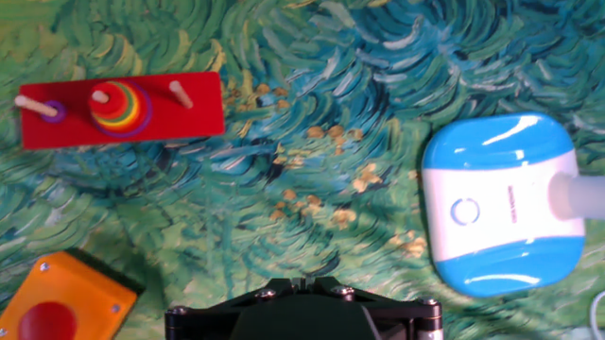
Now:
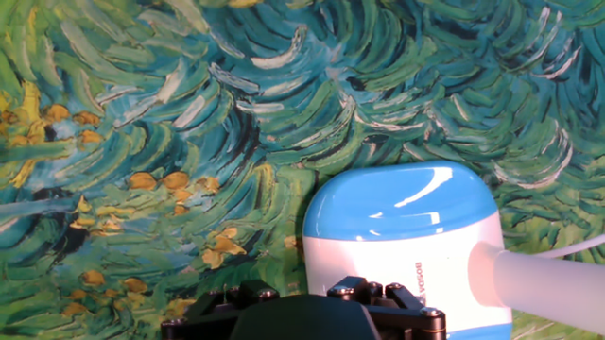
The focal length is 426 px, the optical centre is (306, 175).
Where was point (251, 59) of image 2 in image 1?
[383, 43]
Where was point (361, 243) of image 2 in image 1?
[464, 173]
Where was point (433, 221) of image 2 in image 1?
[518, 157]
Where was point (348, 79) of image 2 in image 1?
[454, 53]
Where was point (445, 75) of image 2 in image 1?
[531, 44]
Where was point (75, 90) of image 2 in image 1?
[272, 73]
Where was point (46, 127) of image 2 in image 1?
[257, 99]
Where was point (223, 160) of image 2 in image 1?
[365, 116]
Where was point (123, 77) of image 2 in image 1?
[300, 63]
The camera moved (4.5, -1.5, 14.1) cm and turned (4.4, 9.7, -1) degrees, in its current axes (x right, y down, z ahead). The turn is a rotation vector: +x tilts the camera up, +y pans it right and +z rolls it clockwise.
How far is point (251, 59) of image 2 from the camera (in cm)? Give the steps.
Same point in image 1: (383, 43)
Lens distortion: small
Corrected for the turn = (383, 43) rotated by (-4.4, -9.7, 1) degrees = (311, 81)
Disparity in x = 311 - 251 = 60 px
Pixels from centre = 311 - 306 = 5 px
Depth = (focal length * move right - pixels from centre * move ahead) / disparity = (426 * 4.5 - 5 * 14.1) / 60 = (1917 - 70.5) / 60 = 1846.5 / 60 = 30.8 cm
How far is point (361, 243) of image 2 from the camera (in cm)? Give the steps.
Same point in image 1: (464, 173)
Lens distortion: small
Corrected for the turn = (464, 173) rotated by (-4.4, -9.7, 1) degrees = (386, 207)
Disparity in y = 207 - 243 = -36 px
Pixels from centre = 207 - 175 = 32 px
Depth = (focal length * move down - pixels from centre * move ahead) / disparity = (426 * (-1.5) - 32 * 14.1) / (-36) = (-639 - 451.2) / (-36) = -1090.2 / (-36) = 30.3 cm
